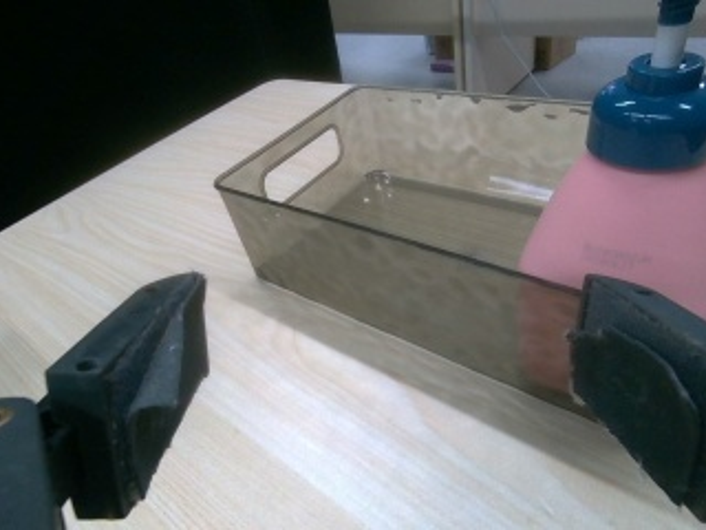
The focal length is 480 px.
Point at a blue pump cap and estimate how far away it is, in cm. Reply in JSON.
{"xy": [660, 109], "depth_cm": 14.1}
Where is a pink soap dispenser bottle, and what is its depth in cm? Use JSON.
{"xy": [638, 226], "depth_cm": 15.3}
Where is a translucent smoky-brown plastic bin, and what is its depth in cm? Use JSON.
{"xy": [384, 204], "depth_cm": 37.3}
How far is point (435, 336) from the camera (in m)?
0.244
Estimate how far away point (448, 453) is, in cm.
21.5
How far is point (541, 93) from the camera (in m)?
1.868
